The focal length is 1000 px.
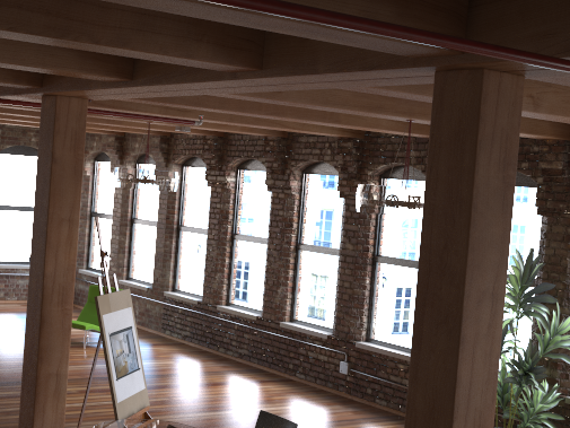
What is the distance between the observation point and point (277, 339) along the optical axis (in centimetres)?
1329

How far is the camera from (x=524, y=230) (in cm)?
1053

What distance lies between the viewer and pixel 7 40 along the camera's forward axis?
244 inches

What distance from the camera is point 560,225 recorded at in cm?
997

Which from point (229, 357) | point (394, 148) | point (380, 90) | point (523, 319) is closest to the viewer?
point (380, 90)

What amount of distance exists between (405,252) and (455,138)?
7.21 m

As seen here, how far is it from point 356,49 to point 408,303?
7012 mm

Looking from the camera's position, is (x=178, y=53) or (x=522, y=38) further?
(x=178, y=53)

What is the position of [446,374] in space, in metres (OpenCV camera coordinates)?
(0.73, 0.73, 4.65)

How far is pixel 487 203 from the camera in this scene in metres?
4.65

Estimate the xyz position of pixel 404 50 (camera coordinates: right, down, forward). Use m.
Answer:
(0.52, -0.72, 4.47)

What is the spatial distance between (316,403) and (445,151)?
24.2 feet

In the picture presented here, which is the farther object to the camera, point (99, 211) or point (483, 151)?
point (99, 211)

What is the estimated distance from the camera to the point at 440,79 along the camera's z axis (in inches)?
187

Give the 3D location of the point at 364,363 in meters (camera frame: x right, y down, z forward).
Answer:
(0.93, 1.77, 11.99)

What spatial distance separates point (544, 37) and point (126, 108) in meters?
6.48

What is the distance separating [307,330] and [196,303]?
256 centimetres

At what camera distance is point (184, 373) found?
12719 millimetres

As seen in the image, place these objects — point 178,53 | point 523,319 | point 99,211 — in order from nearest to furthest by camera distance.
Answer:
point 178,53, point 523,319, point 99,211

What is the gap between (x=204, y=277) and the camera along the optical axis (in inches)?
578

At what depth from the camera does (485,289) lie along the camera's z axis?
15.4ft

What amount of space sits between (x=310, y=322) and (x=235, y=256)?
6.18ft

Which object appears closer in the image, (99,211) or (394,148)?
(394,148)
